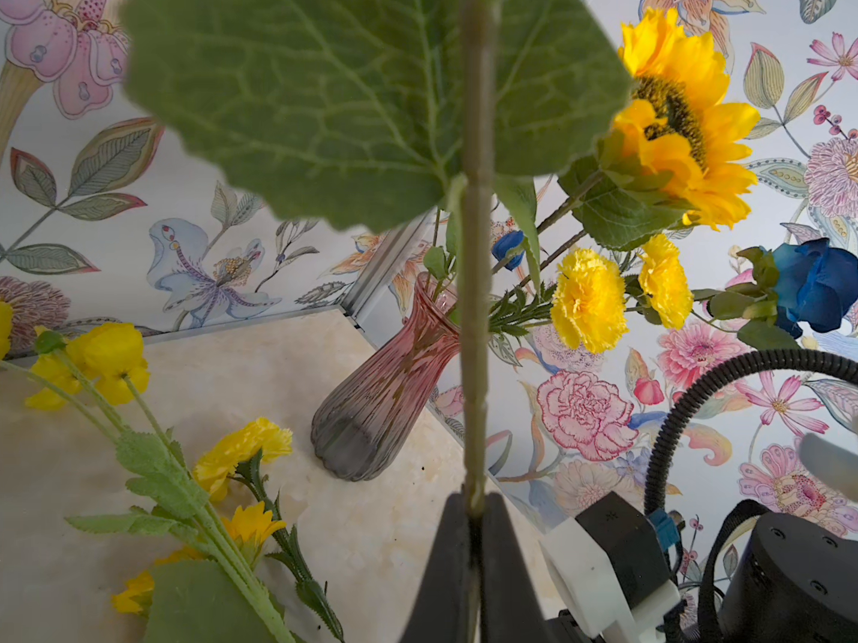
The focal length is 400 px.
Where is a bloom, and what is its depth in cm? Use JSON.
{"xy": [584, 409], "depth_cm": 66.2}
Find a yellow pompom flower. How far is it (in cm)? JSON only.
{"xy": [588, 309], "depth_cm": 28.0}
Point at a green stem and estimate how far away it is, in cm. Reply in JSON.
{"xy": [48, 386], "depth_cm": 28.4}
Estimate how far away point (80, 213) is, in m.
0.30
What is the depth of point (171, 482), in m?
0.26
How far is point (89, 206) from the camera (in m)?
0.30
